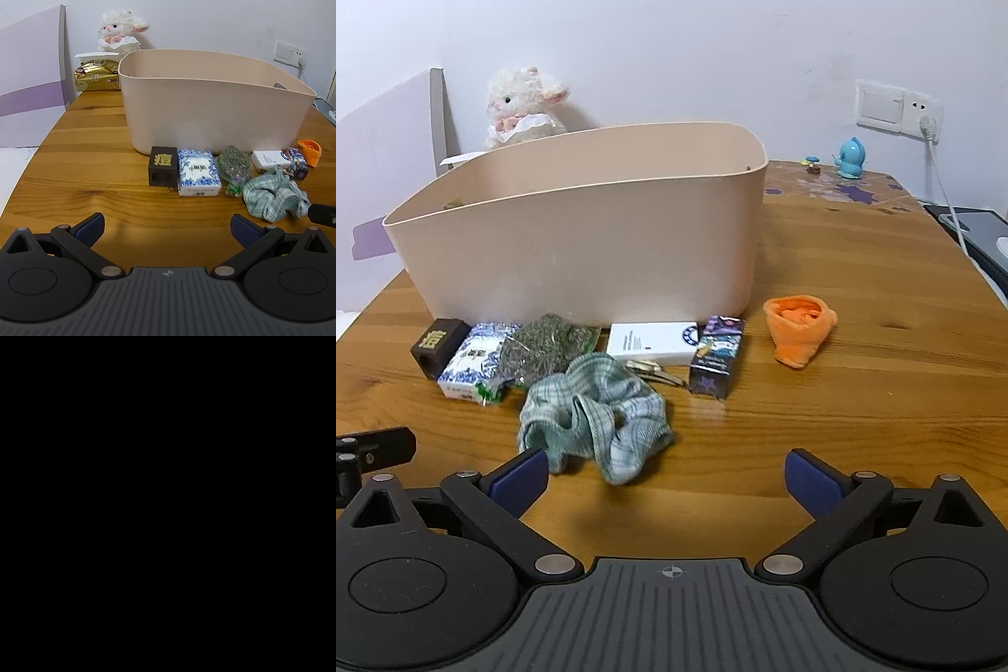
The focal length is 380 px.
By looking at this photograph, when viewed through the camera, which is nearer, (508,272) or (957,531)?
(957,531)

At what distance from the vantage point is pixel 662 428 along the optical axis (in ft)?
0.654

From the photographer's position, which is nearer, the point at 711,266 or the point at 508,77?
the point at 711,266

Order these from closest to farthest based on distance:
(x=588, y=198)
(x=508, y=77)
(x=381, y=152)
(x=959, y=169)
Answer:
1. (x=588, y=198)
2. (x=508, y=77)
3. (x=959, y=169)
4. (x=381, y=152)

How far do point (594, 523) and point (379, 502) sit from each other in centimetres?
13.0

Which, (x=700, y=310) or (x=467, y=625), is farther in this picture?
(x=700, y=310)

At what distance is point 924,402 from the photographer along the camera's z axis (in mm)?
217

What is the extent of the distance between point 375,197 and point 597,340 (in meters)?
0.803

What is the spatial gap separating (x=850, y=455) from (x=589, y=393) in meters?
0.152

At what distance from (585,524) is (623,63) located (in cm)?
69.3

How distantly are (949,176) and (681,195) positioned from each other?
27.74 inches

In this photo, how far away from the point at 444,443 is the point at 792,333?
0.242 metres

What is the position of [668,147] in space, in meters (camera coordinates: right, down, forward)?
(-0.003, -0.197, 0.369)

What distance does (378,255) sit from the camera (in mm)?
736

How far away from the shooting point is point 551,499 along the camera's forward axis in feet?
0.619

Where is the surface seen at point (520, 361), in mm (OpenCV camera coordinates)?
(-98, 16, 235)

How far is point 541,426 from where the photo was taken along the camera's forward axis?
0.178m

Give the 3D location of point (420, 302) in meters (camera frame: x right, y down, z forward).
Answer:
(-0.280, -0.043, 0.364)

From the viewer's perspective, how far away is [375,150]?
599 millimetres

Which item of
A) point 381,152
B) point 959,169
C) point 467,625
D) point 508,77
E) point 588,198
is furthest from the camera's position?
point 381,152

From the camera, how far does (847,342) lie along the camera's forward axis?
0.267 meters

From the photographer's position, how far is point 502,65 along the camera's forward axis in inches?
21.87

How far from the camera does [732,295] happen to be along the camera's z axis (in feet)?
0.864
